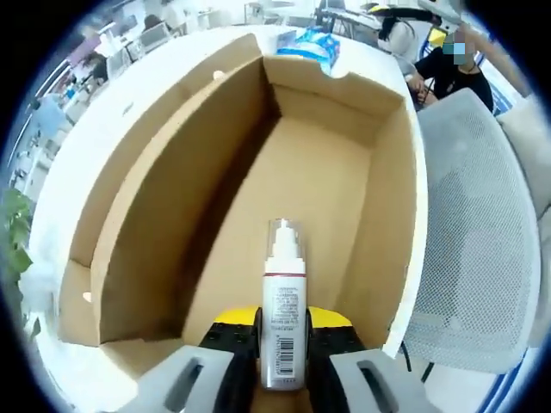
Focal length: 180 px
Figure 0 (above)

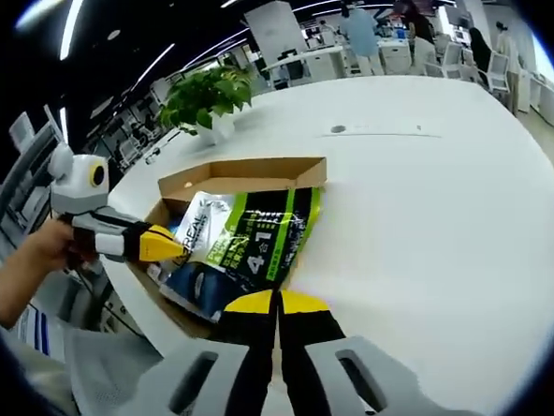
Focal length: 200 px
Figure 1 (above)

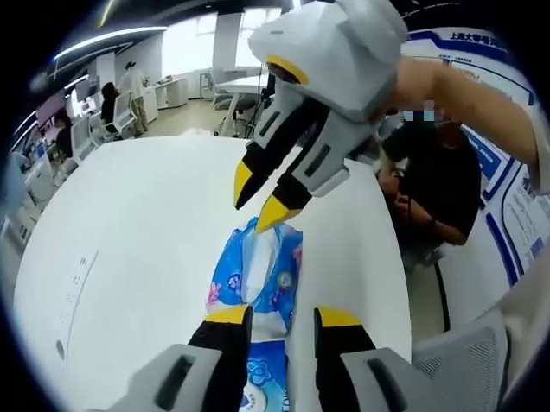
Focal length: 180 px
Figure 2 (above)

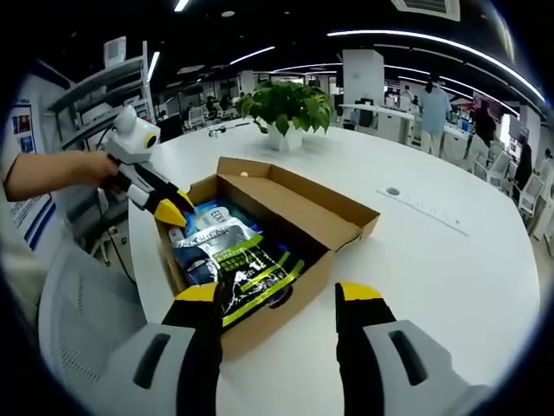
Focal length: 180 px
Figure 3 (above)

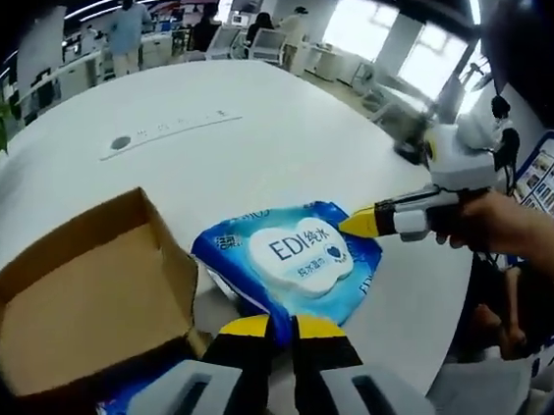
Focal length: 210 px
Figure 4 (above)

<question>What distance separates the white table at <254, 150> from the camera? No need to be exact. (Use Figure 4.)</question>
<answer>around 33 cm</answer>
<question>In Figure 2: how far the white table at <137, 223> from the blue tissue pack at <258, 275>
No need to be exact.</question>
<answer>around 27 cm</answer>
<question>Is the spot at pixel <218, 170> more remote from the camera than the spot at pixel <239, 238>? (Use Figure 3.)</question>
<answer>yes</answer>
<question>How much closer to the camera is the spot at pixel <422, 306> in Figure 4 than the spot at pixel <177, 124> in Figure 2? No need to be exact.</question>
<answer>226 cm</answer>
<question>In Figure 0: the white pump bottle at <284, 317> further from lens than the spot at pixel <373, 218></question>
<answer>no</answer>
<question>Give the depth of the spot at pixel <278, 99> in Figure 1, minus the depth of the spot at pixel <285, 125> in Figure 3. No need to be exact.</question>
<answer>28 cm</answer>
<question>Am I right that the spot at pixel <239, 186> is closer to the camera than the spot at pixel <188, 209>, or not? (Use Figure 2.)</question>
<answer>yes</answer>
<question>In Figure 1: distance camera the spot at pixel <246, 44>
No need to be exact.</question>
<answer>around 439 cm</answer>
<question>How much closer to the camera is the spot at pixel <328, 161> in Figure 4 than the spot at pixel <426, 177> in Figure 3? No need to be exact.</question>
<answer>11 cm</answer>
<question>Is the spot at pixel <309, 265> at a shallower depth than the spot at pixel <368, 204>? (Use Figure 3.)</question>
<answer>yes</answer>
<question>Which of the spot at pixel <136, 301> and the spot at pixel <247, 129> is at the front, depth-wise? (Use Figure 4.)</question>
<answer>the spot at pixel <136, 301></answer>
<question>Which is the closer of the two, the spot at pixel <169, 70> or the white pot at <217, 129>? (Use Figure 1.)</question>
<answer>the white pot at <217, 129></answer>
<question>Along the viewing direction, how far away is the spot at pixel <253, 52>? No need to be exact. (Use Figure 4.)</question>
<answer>around 206 cm</answer>
